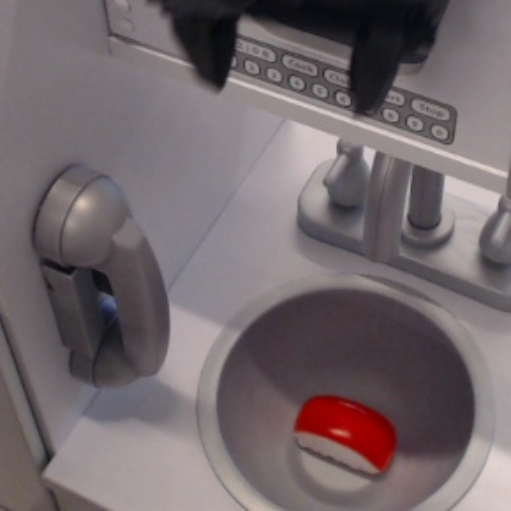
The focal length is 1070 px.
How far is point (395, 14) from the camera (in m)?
0.352
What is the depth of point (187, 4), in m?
0.360
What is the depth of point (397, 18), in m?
0.353
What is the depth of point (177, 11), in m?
0.361
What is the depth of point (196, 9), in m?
0.362
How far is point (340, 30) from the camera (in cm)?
36.7
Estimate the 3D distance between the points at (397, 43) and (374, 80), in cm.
2.3
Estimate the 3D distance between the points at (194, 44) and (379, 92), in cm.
6.7
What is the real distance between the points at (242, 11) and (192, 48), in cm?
2.3
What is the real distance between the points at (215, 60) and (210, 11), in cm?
2.7
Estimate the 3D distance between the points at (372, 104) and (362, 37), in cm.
4.0
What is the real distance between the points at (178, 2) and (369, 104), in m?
0.079
